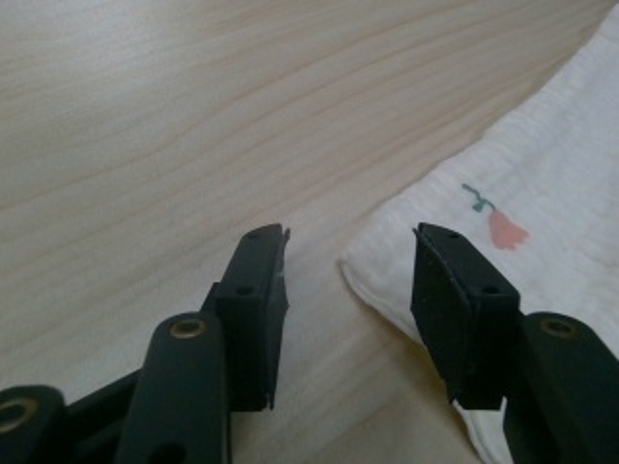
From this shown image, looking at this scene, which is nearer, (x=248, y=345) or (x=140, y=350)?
(x=248, y=345)

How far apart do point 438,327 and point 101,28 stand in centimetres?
15.3

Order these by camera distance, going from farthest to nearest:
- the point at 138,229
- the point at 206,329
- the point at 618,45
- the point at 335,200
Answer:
the point at 618,45
the point at 335,200
the point at 138,229
the point at 206,329

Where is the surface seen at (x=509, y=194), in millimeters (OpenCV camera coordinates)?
(75, -14, 158)

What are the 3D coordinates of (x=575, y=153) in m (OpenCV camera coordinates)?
(0.113, -0.033, 0.177)

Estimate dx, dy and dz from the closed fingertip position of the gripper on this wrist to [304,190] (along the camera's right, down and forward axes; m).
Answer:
(-0.012, -0.020, 0.025)

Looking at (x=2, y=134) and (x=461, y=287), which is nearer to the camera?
(x=461, y=287)

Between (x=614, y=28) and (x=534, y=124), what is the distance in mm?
114

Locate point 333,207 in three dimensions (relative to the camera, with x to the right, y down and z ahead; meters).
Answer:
(0.008, -0.008, 0.137)

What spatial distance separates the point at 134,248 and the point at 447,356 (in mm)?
85

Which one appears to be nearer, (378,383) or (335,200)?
(378,383)

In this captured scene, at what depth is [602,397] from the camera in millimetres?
56

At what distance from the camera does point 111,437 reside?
61mm

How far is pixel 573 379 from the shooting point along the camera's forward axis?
2.30 inches

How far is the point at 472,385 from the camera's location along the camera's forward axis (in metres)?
0.075

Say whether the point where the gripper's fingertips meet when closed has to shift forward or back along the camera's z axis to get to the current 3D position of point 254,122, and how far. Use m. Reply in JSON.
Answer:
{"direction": "forward", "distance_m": 0.034}

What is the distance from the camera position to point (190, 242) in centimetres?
12.0

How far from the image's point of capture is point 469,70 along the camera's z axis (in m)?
0.189

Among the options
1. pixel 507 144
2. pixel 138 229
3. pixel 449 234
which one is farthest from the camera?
pixel 507 144

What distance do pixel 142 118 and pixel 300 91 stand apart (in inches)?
2.30

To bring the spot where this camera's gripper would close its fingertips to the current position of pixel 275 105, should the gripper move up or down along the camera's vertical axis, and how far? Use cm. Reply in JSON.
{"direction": "up", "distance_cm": 5.3}

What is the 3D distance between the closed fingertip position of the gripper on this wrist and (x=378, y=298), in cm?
1.9

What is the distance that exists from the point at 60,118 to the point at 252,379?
4.18 inches

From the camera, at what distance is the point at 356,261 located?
127mm

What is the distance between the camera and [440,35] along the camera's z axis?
198mm

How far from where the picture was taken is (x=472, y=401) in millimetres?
77

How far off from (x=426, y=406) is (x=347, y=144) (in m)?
0.090
